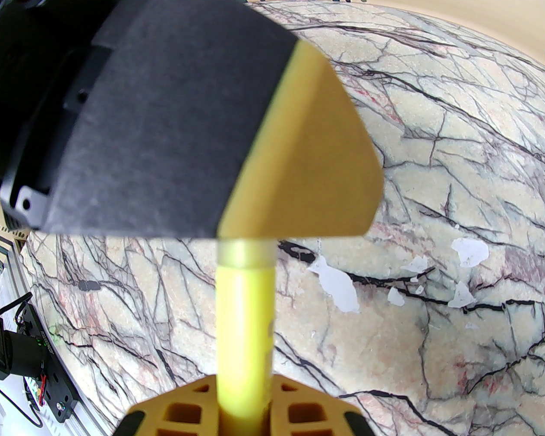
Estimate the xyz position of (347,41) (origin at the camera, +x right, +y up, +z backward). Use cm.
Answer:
(10.8, 23.9, -32.9)

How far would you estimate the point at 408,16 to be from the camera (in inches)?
12.85

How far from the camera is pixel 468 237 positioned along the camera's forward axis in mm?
190

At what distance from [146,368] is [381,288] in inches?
8.55

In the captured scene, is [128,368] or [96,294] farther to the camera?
[96,294]

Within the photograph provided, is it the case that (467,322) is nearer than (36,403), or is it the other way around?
(467,322)

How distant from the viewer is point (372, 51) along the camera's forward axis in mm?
307

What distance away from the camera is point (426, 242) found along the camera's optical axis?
0.201 m

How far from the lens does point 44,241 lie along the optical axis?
36.6cm

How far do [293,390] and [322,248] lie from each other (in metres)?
0.159

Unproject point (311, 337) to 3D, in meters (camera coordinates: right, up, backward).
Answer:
(0.030, -0.088, -0.200)

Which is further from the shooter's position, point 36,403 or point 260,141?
point 36,403

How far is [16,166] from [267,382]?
0.255 feet

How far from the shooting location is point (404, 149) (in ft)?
0.785

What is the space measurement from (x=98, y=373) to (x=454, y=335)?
34.0cm

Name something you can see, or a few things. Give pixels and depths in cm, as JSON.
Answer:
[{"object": "yellow pen", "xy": [245, 316], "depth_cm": 6.4}]

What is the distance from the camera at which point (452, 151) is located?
8.76 inches

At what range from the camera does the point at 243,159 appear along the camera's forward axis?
0.041 m
